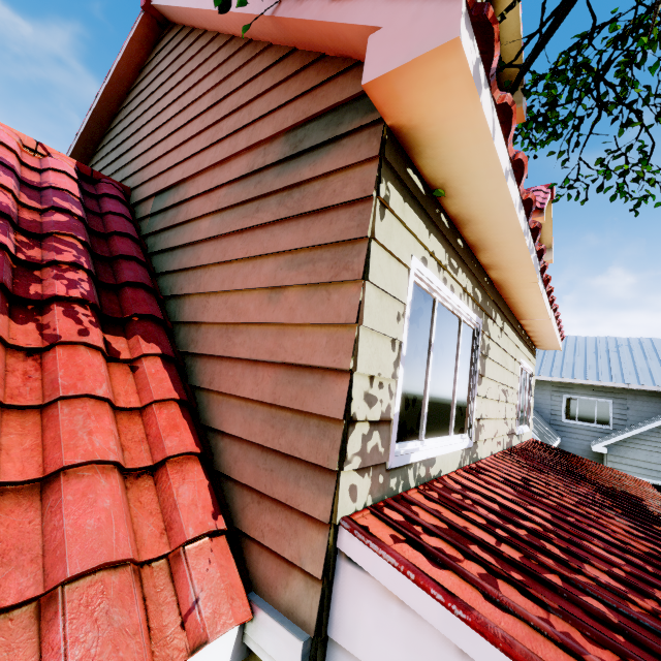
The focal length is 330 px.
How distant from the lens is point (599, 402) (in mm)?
16438

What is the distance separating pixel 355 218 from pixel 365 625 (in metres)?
2.01

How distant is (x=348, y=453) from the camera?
1.69 m

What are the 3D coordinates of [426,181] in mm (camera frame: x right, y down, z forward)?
(696, -1087, 2406)

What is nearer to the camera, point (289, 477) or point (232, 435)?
point (289, 477)

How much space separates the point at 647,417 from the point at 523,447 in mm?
14750

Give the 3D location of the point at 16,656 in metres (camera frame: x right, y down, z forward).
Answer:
(-1.09, 1.12, 1.14)

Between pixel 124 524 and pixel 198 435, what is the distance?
30.1 inches

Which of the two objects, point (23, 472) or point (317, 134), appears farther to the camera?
point (317, 134)

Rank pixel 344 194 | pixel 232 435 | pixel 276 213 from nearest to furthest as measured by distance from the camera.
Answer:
pixel 344 194, pixel 232 435, pixel 276 213

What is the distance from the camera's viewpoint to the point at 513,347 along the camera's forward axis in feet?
18.4

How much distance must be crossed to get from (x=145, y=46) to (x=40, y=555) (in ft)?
21.5

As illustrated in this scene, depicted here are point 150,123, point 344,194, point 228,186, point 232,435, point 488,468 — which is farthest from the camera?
point 150,123

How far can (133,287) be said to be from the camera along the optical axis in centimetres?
289

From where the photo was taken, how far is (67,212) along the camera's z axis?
9.88ft

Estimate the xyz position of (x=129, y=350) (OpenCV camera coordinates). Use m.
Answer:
(-1.47, 0.15, 2.42)

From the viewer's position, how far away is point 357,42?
199cm

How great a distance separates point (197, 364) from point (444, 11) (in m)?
2.55

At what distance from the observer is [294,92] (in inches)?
99.3

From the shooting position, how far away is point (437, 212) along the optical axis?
2.61 m

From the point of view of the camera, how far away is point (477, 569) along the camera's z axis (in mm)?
1585

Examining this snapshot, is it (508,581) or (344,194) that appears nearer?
(508,581)

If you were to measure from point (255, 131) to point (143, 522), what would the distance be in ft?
9.40
